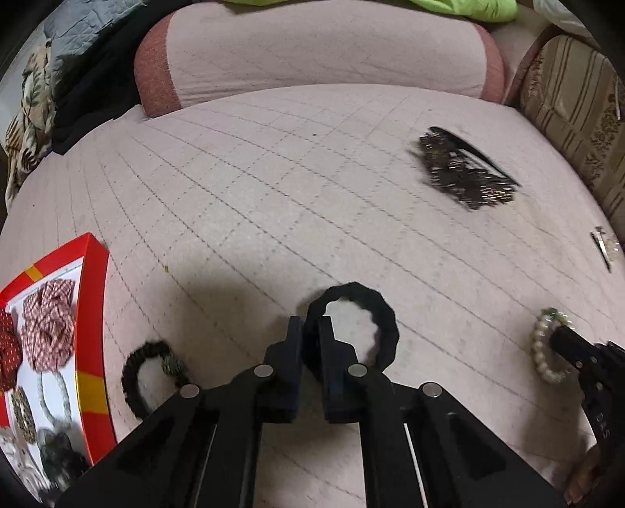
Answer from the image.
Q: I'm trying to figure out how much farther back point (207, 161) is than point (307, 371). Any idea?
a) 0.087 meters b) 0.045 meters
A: a) 0.087 meters
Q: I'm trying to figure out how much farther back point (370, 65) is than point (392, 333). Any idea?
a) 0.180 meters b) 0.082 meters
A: a) 0.180 meters
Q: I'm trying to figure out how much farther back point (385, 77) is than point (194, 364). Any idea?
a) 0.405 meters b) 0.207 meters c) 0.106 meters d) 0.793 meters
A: b) 0.207 meters
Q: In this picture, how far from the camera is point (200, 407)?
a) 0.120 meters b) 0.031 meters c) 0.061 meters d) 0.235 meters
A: c) 0.061 meters
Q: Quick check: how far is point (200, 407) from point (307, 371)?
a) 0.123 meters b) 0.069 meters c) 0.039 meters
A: b) 0.069 meters
